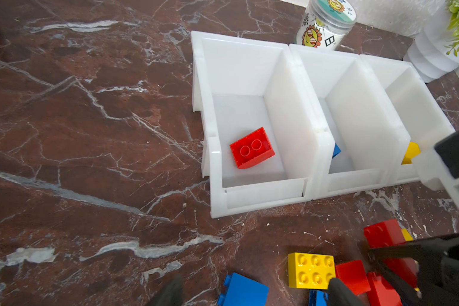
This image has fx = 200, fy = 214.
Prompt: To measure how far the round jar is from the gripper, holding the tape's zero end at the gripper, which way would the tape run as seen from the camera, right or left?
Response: right

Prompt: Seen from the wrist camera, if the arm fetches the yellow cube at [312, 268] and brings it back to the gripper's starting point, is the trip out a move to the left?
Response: no

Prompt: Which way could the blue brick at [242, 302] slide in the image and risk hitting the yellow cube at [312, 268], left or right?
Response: right

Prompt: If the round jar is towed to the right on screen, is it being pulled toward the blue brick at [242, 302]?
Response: no

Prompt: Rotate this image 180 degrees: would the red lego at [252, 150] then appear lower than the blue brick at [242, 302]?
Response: yes

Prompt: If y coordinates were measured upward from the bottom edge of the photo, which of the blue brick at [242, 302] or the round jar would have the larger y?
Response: the round jar

